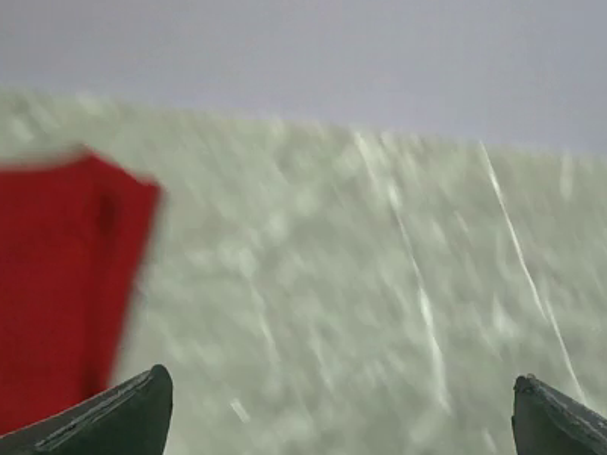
Question: I'm aiming for the red cloth at x=11, y=263: left or right from here?
Answer: left

Question: Tell me whether the jaws would still fall short of the red cloth at x=11, y=263 once pushed 5.8 inches along their axis. (Y/N)
Answer: Y

